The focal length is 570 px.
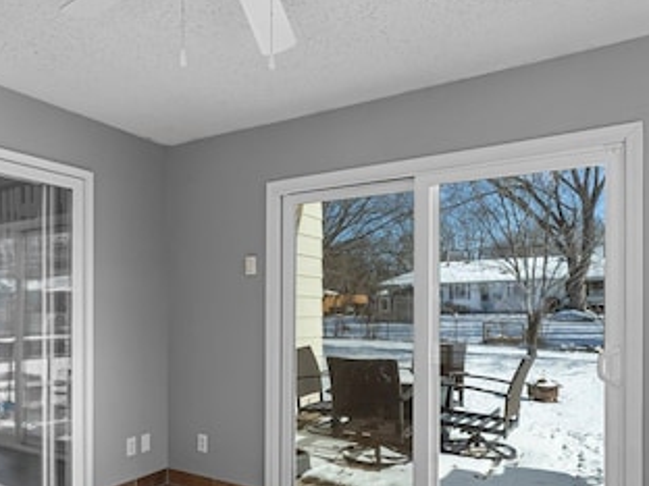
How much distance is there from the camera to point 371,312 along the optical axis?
3.46 meters

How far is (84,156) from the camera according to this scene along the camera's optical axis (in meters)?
3.50

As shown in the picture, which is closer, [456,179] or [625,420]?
[625,420]

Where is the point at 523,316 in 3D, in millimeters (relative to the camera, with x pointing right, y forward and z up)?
(976, 3064, -394)

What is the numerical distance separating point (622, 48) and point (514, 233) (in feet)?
3.01

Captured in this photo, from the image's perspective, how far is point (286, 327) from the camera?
145 inches

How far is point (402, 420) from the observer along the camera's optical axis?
3.31m

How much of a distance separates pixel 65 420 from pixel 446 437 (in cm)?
224

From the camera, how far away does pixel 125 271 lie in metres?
3.75

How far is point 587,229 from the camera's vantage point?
3.00 m

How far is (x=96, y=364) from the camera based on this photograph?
11.3 ft

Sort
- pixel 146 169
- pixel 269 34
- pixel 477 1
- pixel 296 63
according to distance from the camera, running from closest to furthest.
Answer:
pixel 269 34 → pixel 477 1 → pixel 296 63 → pixel 146 169

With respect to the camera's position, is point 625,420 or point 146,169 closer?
point 625,420

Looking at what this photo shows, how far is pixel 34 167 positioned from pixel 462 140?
2375 mm

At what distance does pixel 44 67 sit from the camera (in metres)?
2.84

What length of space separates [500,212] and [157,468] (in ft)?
9.24

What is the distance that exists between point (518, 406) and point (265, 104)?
2201 mm

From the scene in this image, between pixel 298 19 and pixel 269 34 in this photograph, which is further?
pixel 298 19

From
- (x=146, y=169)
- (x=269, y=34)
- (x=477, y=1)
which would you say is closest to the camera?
(x=269, y=34)

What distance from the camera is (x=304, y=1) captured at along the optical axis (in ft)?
8.00

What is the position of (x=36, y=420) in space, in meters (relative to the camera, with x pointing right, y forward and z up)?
(-1.69, 3.04, -1.04)

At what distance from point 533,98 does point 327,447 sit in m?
2.26

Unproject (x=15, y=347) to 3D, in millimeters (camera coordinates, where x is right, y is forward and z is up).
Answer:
(-1746, 2959, -588)
